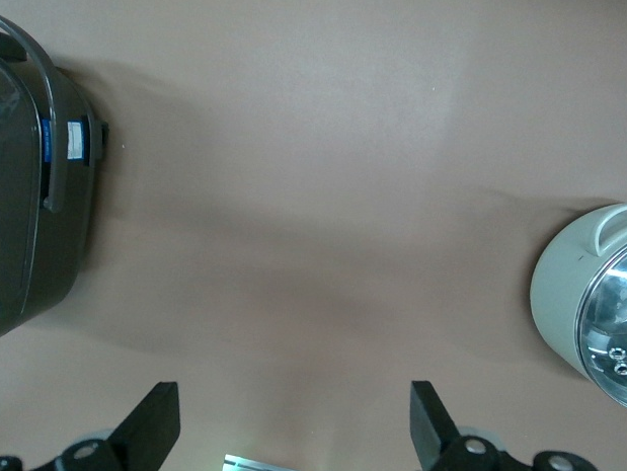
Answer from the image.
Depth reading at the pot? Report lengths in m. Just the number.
0.48

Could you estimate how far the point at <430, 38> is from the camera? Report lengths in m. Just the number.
0.51

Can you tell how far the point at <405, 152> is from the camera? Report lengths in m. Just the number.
0.55

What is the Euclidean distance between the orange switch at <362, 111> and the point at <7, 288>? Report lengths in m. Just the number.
no orange switch in this image

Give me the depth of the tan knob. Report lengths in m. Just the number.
no tan knob in view

